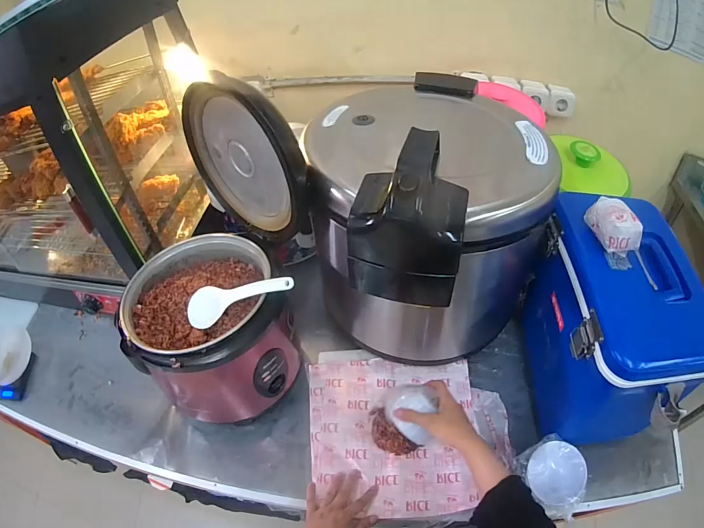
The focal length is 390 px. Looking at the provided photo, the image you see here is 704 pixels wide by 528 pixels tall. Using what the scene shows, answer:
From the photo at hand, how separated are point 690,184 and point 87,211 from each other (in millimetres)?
1597

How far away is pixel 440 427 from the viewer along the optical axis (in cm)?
46.7

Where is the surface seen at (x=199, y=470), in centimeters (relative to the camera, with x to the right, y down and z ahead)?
(-24.1, 32.5, 52.2)

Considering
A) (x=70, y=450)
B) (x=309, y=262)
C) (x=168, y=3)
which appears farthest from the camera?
(x=70, y=450)

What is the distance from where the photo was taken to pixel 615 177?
0.612m

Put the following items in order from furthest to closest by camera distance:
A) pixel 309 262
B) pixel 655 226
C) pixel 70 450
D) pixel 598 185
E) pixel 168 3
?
pixel 70 450 > pixel 309 262 > pixel 598 185 > pixel 168 3 > pixel 655 226

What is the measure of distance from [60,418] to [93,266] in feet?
1.088

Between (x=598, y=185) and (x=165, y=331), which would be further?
(x=598, y=185)

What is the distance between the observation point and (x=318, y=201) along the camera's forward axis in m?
0.500

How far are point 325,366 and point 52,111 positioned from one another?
585 millimetres

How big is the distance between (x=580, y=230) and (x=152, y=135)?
0.698m

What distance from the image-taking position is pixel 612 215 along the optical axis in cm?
41.9

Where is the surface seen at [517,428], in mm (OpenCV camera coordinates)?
(274, 265, 560)

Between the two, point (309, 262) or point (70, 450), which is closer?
point (309, 262)

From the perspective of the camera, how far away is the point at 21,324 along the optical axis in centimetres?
70.4

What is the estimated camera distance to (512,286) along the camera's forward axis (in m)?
0.578

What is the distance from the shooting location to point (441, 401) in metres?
0.512

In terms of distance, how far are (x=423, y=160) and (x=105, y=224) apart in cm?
45.9

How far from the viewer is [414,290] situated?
20.85 inches

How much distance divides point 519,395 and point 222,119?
64.4cm

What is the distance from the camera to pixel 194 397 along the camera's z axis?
57.2 cm

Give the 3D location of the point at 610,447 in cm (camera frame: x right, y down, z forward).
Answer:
(43.2, 29.3, 48.9)

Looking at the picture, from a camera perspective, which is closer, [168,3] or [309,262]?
[168,3]
